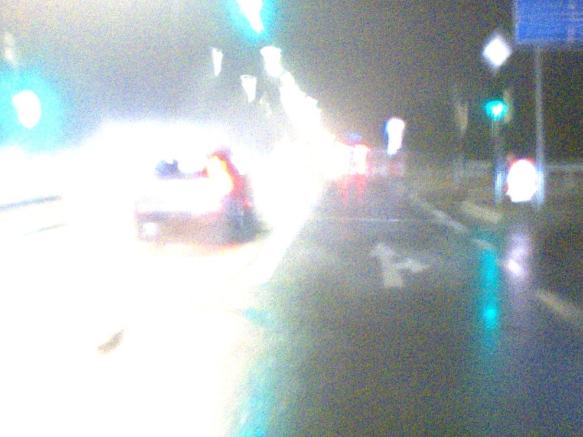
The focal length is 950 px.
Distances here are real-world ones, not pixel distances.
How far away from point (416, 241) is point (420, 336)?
24.1ft

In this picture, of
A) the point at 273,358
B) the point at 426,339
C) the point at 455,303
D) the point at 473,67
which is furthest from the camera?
the point at 473,67

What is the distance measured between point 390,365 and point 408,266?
5.01 m

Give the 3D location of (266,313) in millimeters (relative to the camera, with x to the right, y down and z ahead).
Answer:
(-218, 805, 8589)

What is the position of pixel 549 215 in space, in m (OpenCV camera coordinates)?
(5.77, -0.06, 20.97)

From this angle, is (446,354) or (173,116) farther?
(173,116)

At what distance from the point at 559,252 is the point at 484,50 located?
644 cm

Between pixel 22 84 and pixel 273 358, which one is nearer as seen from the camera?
pixel 273 358

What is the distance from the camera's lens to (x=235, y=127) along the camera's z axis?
28.8 ft

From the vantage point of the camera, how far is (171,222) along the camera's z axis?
15953 millimetres

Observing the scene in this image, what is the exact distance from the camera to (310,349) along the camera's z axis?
7.21 m

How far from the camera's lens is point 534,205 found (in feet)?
74.7

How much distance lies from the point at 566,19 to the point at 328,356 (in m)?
19.5

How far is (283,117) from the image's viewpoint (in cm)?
899

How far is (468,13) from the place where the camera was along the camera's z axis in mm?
24688

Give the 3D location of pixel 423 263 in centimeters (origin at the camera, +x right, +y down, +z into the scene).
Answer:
(173, 56, 1244)

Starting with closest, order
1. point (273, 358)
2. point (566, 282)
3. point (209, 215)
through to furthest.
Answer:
point (273, 358)
point (566, 282)
point (209, 215)

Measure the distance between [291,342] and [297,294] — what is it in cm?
216

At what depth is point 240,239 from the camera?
1519cm

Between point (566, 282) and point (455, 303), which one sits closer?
point (455, 303)

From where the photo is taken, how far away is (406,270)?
35.6 ft

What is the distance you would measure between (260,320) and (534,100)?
52.3 feet

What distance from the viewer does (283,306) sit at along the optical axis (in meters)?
9.00
